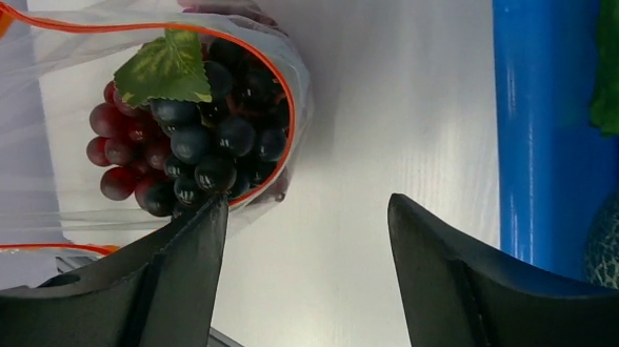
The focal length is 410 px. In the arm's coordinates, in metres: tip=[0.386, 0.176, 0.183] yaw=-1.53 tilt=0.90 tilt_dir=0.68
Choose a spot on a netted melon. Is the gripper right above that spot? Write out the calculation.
Netted melon: pixel (618, 238)
Spot straight below the gripper: (459, 137)
Gap right in the picture ~ 0.092 m
Gap up in the picture ~ -0.019 m
Picture right, in the arm's axes = (cos(yaw), sin(yaw)) = (cos(-1.53), sin(-1.53)) = (0.041, -0.999)
Picture up, in the arm's axes = (-sin(yaw), cos(yaw)) = (0.999, 0.041)
Move = gap right * picture right + gap up * picture up = 0.092 * (0.041, -0.999) + (-0.019) * (0.999, 0.041) = (-0.015, -0.093) m
New position = tip + move = (0.386, 0.176) + (-0.015, -0.093) = (0.371, 0.083) m
Length of the move = sqrt((-0.015)**2 + (-0.093)**2) = 0.094 m
Lined up (within 0.02 m)? 0.094 >= 0.02, so no
